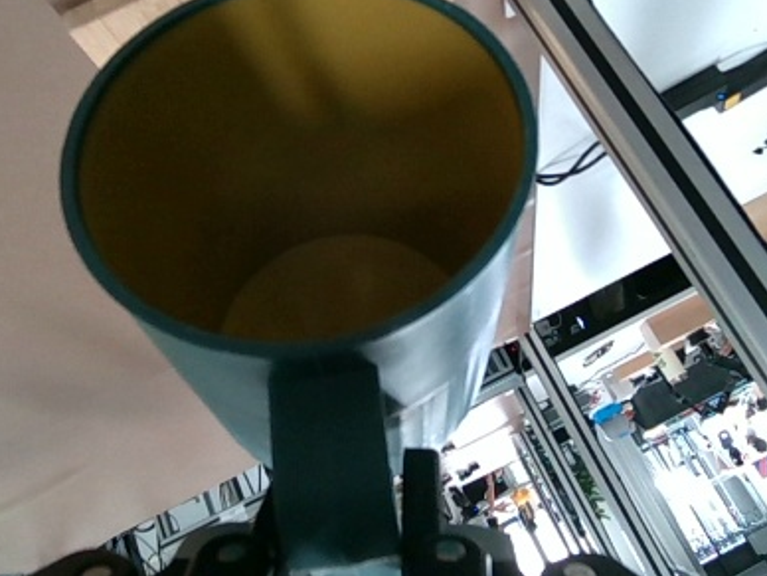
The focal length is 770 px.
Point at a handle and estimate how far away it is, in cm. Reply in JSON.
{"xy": [331, 440], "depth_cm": 11.2}
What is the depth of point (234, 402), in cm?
13.1
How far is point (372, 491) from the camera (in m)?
0.111
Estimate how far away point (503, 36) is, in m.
0.671
